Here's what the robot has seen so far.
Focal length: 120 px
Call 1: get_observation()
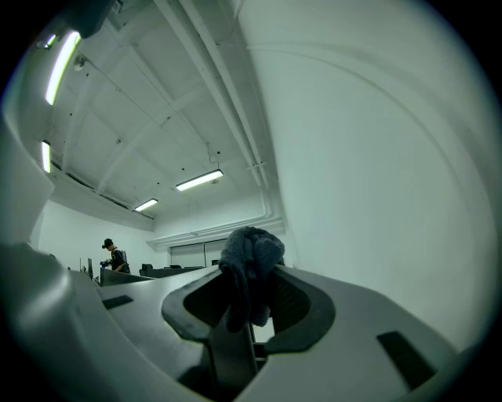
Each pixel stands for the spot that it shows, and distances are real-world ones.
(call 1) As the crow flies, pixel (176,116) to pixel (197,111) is 39 cm.
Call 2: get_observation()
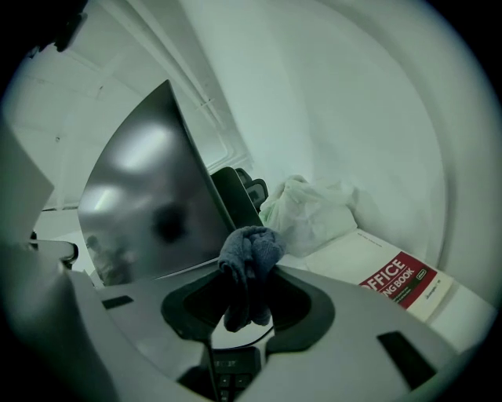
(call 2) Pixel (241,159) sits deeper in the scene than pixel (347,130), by 296 cm.
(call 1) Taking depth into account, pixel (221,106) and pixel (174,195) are 325 cm apart.
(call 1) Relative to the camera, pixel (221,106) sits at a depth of 117 cm.
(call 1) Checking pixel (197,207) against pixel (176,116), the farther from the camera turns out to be pixel (197,207).
